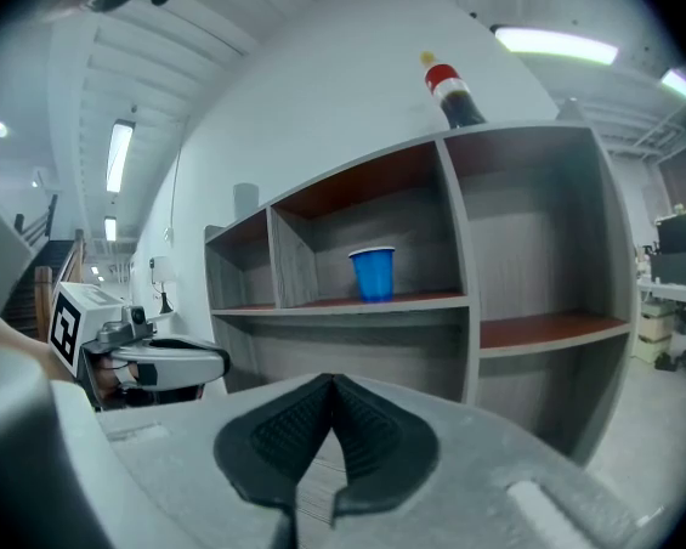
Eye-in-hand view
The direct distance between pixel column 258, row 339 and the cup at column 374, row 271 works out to 488 millimetres.
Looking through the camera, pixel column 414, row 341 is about 336 millimetres away.
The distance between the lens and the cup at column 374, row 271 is 265 millimetres.
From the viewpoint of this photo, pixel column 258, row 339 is 551 millimetres away.
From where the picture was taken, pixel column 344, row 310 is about 263 millimetres away.
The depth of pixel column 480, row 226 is 284 millimetres.
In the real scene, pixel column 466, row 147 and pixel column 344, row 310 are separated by 298 millimetres, point to point.
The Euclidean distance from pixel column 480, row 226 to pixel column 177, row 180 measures 1855 millimetres.
